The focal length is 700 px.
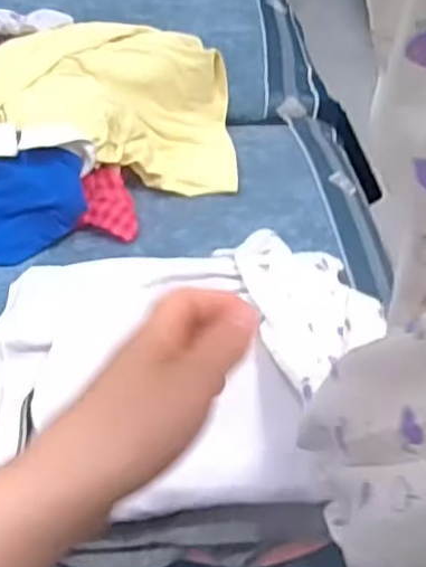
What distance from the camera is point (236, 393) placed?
21.90 inches

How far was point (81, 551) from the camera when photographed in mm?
533

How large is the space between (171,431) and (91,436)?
0.100ft

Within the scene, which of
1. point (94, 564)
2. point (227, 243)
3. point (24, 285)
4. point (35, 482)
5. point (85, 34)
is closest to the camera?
point (35, 482)

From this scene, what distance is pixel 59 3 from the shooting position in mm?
1132

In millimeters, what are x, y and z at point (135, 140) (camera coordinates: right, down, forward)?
(-91, -170, 811)

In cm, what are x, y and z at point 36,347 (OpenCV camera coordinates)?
(-14.9, 5.3, 58.7)

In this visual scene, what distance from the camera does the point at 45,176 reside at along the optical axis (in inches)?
29.17

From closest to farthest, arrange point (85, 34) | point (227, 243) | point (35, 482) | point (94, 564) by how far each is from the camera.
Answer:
point (35, 482)
point (94, 564)
point (227, 243)
point (85, 34)

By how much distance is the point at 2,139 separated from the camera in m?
0.733

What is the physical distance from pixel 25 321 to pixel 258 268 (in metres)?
0.212

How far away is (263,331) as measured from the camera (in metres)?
0.579

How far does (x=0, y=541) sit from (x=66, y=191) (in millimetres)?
538

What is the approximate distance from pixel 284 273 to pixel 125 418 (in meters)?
0.380

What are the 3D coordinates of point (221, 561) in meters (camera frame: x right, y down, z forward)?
(0.004, 0.199, 0.544)

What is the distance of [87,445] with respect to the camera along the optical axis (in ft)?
0.849

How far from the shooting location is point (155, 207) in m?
0.808

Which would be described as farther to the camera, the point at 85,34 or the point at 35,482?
the point at 85,34

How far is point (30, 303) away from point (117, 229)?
0.575 ft

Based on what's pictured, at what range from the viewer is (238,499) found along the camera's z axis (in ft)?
1.648

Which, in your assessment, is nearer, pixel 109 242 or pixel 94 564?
pixel 94 564

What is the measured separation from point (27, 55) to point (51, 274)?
1.045 feet

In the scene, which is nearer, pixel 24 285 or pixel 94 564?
pixel 94 564
